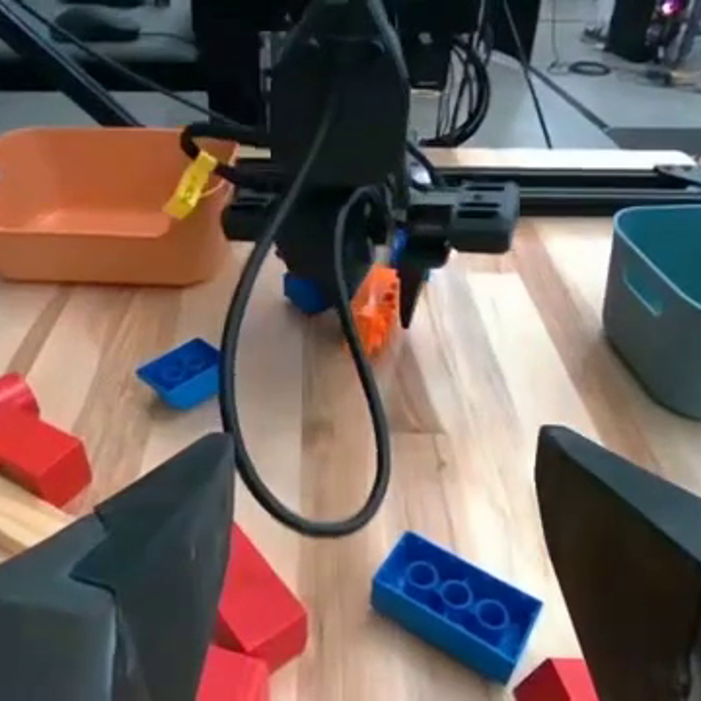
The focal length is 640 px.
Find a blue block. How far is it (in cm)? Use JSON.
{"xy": [439, 594], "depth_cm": 26.5}
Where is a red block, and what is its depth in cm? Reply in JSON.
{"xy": [10, 439], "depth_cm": 32.1}
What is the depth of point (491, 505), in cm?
32.9
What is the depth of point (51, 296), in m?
0.482
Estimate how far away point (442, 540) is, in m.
0.311
